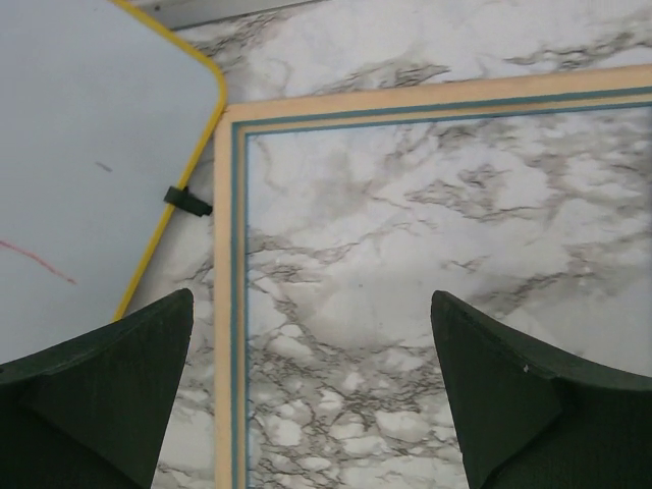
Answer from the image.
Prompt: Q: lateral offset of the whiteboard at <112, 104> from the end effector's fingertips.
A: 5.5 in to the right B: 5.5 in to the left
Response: B

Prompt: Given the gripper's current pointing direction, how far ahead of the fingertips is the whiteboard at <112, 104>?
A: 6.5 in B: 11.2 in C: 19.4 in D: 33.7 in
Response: A

